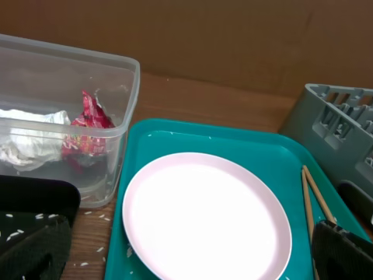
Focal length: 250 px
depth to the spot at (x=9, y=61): 34.7 cm
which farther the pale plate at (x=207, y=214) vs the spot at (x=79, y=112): the spot at (x=79, y=112)
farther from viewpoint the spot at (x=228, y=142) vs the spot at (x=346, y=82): the spot at (x=346, y=82)
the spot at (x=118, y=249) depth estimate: 23.9 cm
